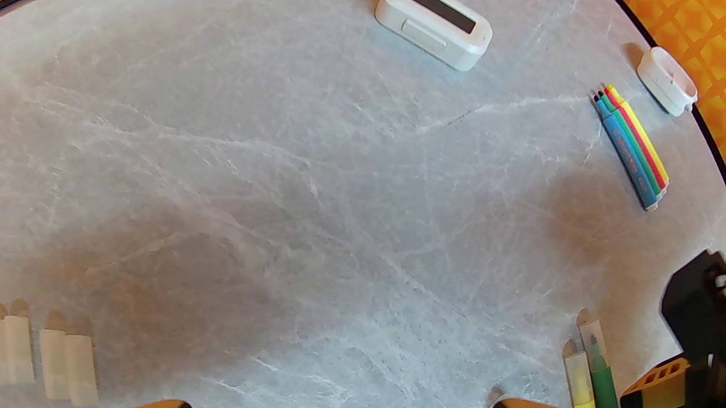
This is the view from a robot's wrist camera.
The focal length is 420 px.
If the robot shifts sideways to the camera's right, does it go toward or away from the pen cap near (x=577, y=370)? Answer: toward
Rotate the picture 270 degrees clockwise. Does the white digital timer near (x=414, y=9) end up above or below the pen cap near (x=577, y=370)? Answer: below
If this image were rotated 180 degrees, which side of the white digital timer would the gripper be on, left or right? Answer: right
